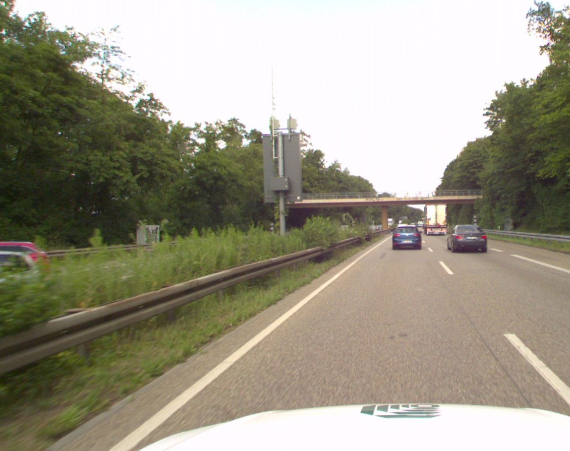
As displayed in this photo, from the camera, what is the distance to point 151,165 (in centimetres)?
3473

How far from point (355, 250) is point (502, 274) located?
13383 mm

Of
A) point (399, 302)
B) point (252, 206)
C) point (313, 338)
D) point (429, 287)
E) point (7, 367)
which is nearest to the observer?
point (7, 367)

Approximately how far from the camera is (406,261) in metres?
18.8

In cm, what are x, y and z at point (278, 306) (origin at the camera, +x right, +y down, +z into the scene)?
(-4, 151, 933)

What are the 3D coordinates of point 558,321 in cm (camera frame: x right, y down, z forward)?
(418, 146, 664)

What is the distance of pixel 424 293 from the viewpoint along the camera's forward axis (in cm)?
1014

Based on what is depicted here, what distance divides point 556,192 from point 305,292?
3150 cm

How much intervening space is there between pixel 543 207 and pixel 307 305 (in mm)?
34928

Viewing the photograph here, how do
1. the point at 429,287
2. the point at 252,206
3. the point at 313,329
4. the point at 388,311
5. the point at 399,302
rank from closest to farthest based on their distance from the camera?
the point at 313,329 < the point at 388,311 < the point at 399,302 < the point at 429,287 < the point at 252,206

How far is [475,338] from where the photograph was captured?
5906mm

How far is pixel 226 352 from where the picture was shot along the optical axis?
20.2 ft

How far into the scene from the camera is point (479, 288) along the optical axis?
34.7 ft

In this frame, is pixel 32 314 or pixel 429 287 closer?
pixel 32 314

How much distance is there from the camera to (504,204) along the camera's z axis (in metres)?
51.9

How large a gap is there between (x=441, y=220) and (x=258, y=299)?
51.4 m

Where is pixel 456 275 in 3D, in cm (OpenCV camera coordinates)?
(506, 147, 1336)

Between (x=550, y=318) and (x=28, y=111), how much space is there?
89.3ft

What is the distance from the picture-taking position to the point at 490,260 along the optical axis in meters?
18.2

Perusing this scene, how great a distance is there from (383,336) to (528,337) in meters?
1.94

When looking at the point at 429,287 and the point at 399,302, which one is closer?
the point at 399,302

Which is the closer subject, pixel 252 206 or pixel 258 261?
pixel 258 261

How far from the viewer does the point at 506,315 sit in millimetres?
7350
